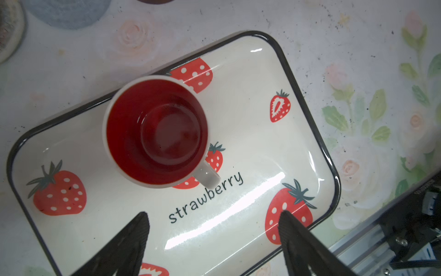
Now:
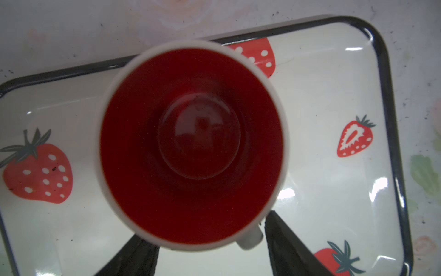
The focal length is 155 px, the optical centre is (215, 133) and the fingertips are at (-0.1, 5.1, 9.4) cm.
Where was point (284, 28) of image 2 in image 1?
[210, 48]
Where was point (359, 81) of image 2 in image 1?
[270, 69]
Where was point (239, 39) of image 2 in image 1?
[182, 63]
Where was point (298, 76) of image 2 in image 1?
[230, 76]
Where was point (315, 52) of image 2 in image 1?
[236, 58]
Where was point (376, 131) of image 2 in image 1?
[290, 98]
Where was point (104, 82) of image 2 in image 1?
[98, 114]
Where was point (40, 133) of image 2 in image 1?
[54, 165]
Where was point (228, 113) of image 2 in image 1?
[187, 113]
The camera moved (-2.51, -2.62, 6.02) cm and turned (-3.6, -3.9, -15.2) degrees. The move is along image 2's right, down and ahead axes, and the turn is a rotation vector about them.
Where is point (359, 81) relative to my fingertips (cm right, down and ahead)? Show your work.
Same point in image 1: (270, 69)
Lens distortion: small
Corrected for the turn = (270, 69) rotated by (3.6, 3.9, 15.2) degrees = (301, 74)
Disparity in x = 301 − 359 = -58 px
Pixels from centre = 301 − 215 = 86 px
Depth = (focal length × move right − pixels from centre × move ahead) / disparity = (155 × (-2.51) − 86 × 6.02) / (-58) = (-389.05 − 517.72) / (-58) = -906.77 / (-58) = 15.6 cm
Right of the camera ≈ 14.6 cm
Down from the camera ≈ -4.8 cm
Offset = (right, down, depth) − fingertips = (14.6, -4.8, 15.6) − (-0.1, 5.1, 9.4) = (14.7, -9.9, 6.2) cm
If I closed now, would that point be between the fingertips? no
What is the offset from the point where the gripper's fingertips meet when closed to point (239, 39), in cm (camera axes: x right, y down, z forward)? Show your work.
Same point in image 1: (182, 63)
Lens distortion: small, but non-square pixels can throw off triangulation
Estimated depth ≈ 13.3 cm
Right of the camera ≈ 2.1 cm
Down from the camera ≈ -7.5 cm
Offset = (right, down, depth) − fingertips = (2.1, -7.5, 13.3) − (-0.1, 5.1, 9.4) = (2.2, -12.6, 3.9) cm
If I closed now, would that point be between the fingertips? no
